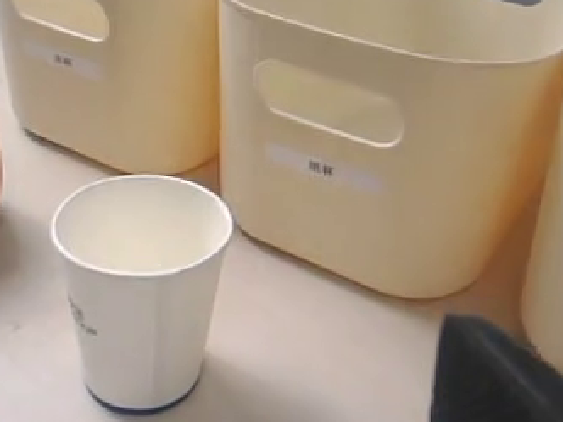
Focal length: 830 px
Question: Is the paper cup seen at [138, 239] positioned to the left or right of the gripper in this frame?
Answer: Left, no doubt.

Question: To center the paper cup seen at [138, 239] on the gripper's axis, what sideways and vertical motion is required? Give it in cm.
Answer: You'd move 3.1cm left and 10.1cm down.

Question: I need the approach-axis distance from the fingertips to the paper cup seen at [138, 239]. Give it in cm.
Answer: Around 24.4cm forward.

